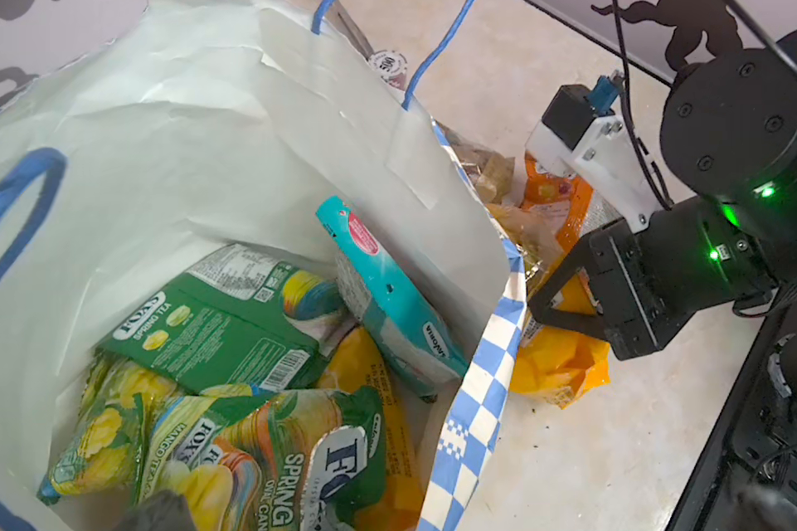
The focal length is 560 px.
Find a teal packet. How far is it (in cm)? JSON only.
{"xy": [386, 301], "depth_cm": 33.3}
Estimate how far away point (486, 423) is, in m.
0.23
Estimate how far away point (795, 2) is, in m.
0.61
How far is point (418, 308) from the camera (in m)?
0.34
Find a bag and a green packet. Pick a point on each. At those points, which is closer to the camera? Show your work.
Bag: pixel (164, 145), depth ~ 35.2 cm
Green packet: pixel (247, 322), depth ~ 42.2 cm
Comparison: 35.2 < 42.2
Closer: bag
